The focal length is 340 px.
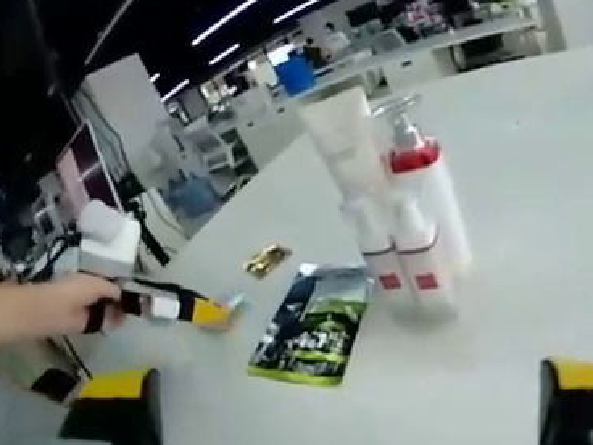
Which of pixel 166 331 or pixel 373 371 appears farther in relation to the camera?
pixel 166 331

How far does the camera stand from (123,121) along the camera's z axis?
4.09 m

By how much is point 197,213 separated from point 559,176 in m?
3.76

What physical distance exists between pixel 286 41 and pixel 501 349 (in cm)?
579.1

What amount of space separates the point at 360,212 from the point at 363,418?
0.15 m

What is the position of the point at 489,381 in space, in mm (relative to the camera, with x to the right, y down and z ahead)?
(125, 109, 182)

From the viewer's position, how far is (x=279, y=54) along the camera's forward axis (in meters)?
5.09

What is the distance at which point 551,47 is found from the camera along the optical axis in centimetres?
190.6

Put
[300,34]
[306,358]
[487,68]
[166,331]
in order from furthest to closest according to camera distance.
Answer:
1. [300,34]
2. [487,68]
3. [166,331]
4. [306,358]

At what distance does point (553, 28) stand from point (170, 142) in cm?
418.0

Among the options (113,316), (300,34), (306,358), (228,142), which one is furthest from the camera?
(300,34)

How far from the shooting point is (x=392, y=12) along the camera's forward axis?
4.15 m

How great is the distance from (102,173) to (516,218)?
0.77m

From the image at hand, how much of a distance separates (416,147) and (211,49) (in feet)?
19.06

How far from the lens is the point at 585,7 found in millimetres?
1352

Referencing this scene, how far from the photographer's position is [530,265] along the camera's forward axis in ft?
0.78

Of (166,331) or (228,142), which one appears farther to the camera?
(228,142)

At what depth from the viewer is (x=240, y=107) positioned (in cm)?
321.4

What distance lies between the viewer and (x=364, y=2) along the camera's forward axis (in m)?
4.57

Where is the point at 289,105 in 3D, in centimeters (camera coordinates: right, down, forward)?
(-8.3, -102.0, 284.4)

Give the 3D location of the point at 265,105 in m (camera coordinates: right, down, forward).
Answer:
(-0.330, -1.134, 3.165)

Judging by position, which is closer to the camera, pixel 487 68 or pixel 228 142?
pixel 487 68

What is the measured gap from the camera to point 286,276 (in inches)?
17.10
